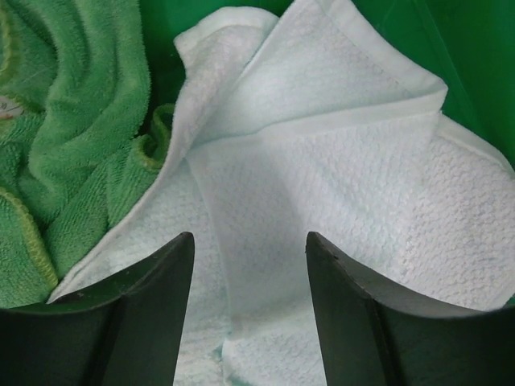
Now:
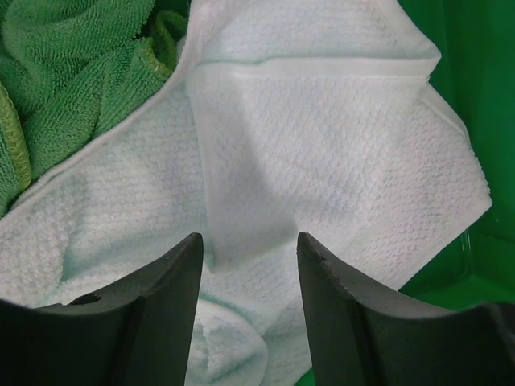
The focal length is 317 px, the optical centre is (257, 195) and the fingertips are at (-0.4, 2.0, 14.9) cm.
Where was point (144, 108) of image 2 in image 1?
[144, 199]
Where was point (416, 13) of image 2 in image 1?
[413, 51]
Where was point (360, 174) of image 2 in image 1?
[382, 227]
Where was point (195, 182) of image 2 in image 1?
[211, 255]
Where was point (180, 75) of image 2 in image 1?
[171, 165]
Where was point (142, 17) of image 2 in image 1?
[136, 120]
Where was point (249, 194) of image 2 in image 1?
[267, 262]
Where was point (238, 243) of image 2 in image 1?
[263, 316]
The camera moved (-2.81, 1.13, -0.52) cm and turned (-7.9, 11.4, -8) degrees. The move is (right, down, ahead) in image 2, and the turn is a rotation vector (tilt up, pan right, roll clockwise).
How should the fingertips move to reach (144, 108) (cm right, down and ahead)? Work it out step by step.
In image 1: (144, 199)
Lens distortion: small
With the camera's turn undone = (144, 199) rotated by (7.9, -11.4, 8) degrees = (68, 131)
Shift in x = 68 - 144 = -76 px
Pixels from centre = 68 - 257 = -189 px
Depth = (focal length * move right - pixels from centre * move ahead) / shift = (317 * (-2.81) - (-189) * (-0.52)) / (-76) = (-890.77 - 98.28) / (-76) = -989.05 / (-76) = 13.0 cm
Right of the camera = (x - centre x) * depth / focal length = (144 - 257) * 13.0 / 317 = -4.6 cm
Down from the camera = (y - centre y) * depth / focal length = (108 - 195) * 13.0 / 317 = -3.6 cm
Offset = (right, down, depth) - fingertips = (-4.6, -3.6, 13.0) - (-0.4, 2.0, 14.9) = (-4.2, -5.6, -1.9) cm
Would the fingertips close on that exact spot? no
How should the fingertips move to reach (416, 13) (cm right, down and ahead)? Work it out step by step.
In image 1: (413, 51)
Lens distortion: small
With the camera's turn undone = (413, 51) rotated by (7.9, -11.4, 8) degrees = (369, 28)
Shift in x = 369 - 416 = -47 px
Pixels from centre = 369 - 257 = 112 px
Depth = (focal length * move right - pixels from centre * move ahead) / shift = (317 * (-2.81) - 112 * (-0.52)) / (-47) = (-890.77 - (-58.24)) / (-47) = -832.53 / (-47) = 17.7 cm
Right of the camera ≈ 9.0 cm
Down from the camera ≈ -10.4 cm
Offset = (right, down, depth) - fingertips = (9.0, -10.4, 17.7) - (-0.4, 2.0, 14.9) = (9.4, -12.4, 2.8) cm
Would the fingertips close on that exact spot? no
